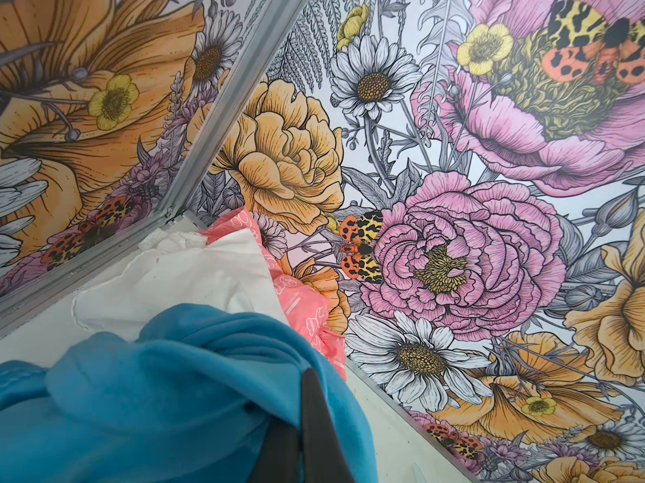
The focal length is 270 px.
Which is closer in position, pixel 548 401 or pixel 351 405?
pixel 351 405

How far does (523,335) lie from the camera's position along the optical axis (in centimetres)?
57.1

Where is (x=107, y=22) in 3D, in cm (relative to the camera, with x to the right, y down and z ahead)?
(-17.7, -16.9, 20.4)

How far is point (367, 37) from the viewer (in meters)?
0.406

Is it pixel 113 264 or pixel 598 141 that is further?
pixel 113 264

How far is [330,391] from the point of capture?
0.090 meters

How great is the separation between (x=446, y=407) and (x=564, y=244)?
0.446 meters

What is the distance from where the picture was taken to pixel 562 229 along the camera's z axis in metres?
0.474

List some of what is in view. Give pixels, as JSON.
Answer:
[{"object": "cloth", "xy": [158, 397]}]

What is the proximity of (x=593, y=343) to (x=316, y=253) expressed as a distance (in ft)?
1.755

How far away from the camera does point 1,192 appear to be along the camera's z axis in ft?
0.746

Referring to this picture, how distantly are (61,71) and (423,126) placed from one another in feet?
1.473

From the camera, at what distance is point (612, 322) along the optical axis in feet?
1.717

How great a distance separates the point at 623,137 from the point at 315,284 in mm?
537

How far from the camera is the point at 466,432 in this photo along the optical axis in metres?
0.722

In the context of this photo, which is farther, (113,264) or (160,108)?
(113,264)

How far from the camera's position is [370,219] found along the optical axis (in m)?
0.533

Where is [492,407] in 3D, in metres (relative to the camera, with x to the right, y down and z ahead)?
(0.387, 0.357, 0.669)
